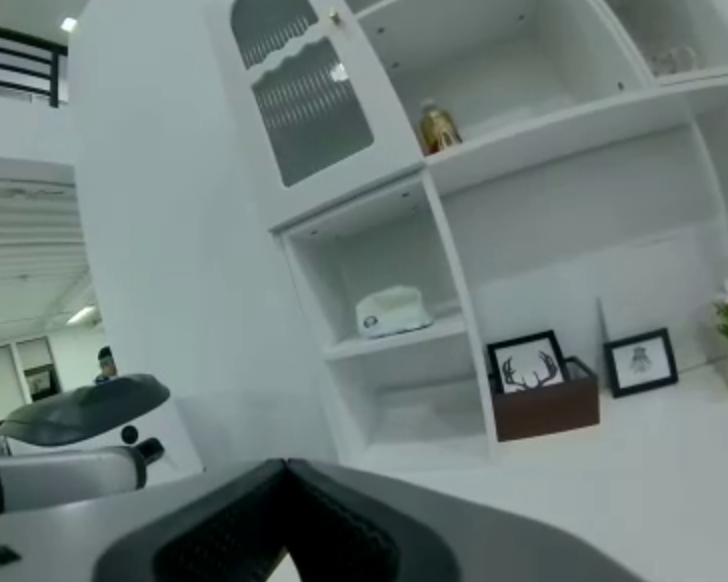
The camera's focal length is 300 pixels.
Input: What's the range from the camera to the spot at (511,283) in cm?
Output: 67.8 cm
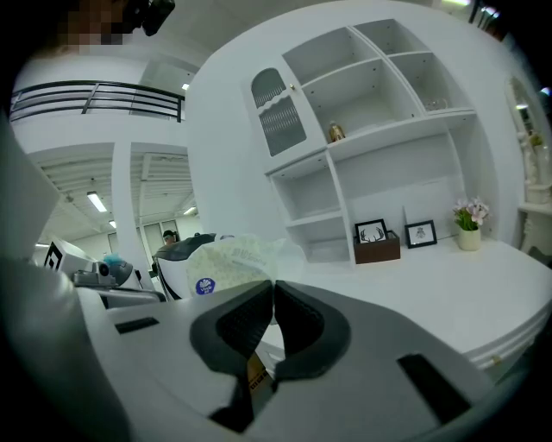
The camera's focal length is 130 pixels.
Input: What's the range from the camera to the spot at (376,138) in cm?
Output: 39.0 cm
